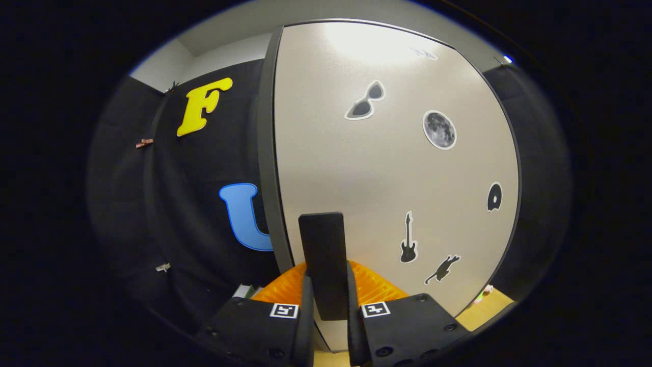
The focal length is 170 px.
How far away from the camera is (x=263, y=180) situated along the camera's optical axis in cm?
14.1

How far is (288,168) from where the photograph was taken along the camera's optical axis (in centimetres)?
14.0

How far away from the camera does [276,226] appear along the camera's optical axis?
0.143 meters

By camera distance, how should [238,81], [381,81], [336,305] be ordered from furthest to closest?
[238,81] > [381,81] > [336,305]

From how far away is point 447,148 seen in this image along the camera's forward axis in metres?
0.134

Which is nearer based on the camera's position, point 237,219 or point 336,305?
point 336,305

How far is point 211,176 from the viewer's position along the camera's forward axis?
526 mm

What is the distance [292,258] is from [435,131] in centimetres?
20.9

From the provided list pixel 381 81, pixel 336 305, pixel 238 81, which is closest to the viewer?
pixel 336 305

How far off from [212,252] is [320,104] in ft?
2.509

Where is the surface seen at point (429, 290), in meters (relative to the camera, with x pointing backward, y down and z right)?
(-0.148, 0.162, 0.143)

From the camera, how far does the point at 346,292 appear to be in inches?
4.04

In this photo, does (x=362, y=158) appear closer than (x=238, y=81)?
Yes

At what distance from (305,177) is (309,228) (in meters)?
0.054

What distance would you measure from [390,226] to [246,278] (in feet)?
2.204

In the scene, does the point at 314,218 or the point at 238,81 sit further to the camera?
the point at 238,81

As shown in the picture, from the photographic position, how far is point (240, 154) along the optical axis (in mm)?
517

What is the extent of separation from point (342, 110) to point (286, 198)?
0.106 m

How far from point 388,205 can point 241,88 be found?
77.1 centimetres

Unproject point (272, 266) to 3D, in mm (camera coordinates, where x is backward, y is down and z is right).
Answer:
(-517, 336, -201)

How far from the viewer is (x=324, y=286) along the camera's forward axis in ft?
0.341

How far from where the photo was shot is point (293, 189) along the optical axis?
0.141 metres

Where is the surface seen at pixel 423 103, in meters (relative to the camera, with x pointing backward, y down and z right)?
(-0.131, -0.103, 0.105)
